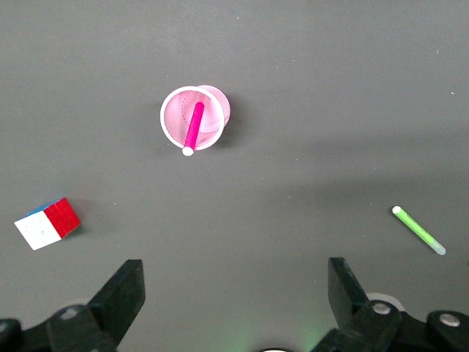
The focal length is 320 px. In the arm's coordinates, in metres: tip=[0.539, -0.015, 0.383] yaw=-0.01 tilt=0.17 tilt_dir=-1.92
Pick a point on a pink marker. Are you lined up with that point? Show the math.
Pink marker: pixel (190, 140)
Where the gripper would land: (264, 139)
Offset right in the picture: about -0.092 m
Offset up in the picture: about 0.023 m
Picture right, in the arm's axes = (cos(yaw), sin(yaw)) = (cos(-0.01), sin(-0.01)) = (1.000, -0.010)
Picture up, in the arm's axes = (-sin(yaw), cos(yaw)) = (0.010, 1.000)
Move = offset right * picture right + offset up * picture up = -0.092 * (1.000, -0.010) + 0.023 * (0.010, 1.000) = (-0.092, 0.024) m
New position = tip + move = (0.539, -0.015) + (-0.092, 0.024) = (0.447, 0.009) m
Distance to move = sqrt((-0.092)^2 + 0.024^2) = 0.095 m
Lined up (within 0.02 m)? 0.095 >= 0.02, so no
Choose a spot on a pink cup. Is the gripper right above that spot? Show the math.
Pink cup: pixel (179, 103)
Where the gripper would land: (264, 139)
Offset right in the picture: about -0.127 m
Offset up in the picture: about 0.066 m
Picture right, in the arm's axes = (cos(yaw), sin(yaw)) = (cos(-0.01), sin(-0.01)) = (1.000, -0.010)
Picture up, in the arm's axes = (-sin(yaw), cos(yaw)) = (0.010, 1.000)
Move = offset right * picture right + offset up * picture up = -0.127 * (1.000, -0.010) + 0.066 * (0.010, 1.000) = (-0.126, 0.067) m
New position = tip + move = (0.539, -0.015) + (-0.126, 0.067) = (0.413, 0.052) m
Distance to move = sqrt((-0.126)^2 + 0.067^2) = 0.143 m
Lined up (within 0.02 m)? 0.143 >= 0.02, so no
